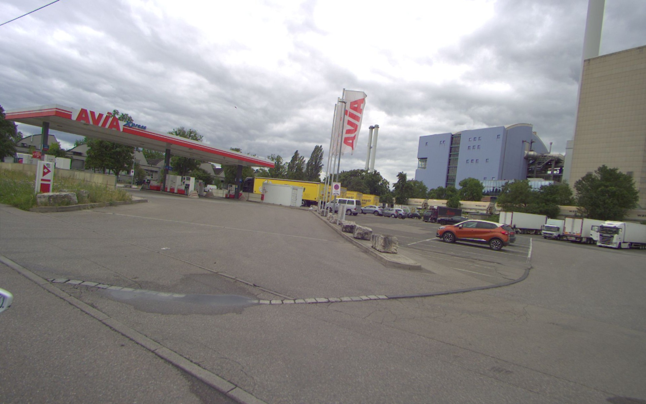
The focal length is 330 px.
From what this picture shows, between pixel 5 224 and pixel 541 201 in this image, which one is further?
pixel 541 201

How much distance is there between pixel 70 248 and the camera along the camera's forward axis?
670cm

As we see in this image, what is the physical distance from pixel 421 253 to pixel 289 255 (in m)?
6.98

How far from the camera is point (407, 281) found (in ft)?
23.4

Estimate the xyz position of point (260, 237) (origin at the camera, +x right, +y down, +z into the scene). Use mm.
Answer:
(-2250, 887, 11718)

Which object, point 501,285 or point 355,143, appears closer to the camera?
point 501,285

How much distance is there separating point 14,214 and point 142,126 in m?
20.3

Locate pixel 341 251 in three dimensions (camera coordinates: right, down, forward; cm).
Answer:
(55, 125, 1054)

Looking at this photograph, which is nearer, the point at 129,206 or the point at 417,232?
the point at 129,206

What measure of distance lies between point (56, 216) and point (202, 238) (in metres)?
5.10

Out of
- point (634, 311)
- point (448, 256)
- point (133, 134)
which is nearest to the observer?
point (634, 311)

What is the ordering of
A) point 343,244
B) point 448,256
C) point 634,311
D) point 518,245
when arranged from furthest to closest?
1. point 518,245
2. point 448,256
3. point 343,244
4. point 634,311

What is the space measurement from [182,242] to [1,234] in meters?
3.66

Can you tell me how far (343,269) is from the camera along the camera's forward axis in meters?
7.58

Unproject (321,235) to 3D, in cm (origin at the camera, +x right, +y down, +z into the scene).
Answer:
(-14, 109, 1534)

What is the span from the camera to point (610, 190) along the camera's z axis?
66739 millimetres

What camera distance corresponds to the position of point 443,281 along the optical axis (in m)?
7.55

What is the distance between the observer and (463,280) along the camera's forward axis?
8.09m

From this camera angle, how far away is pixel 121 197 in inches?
634

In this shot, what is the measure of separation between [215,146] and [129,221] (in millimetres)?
25071

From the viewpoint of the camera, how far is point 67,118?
2378cm

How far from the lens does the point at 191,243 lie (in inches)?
342

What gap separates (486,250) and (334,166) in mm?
12806
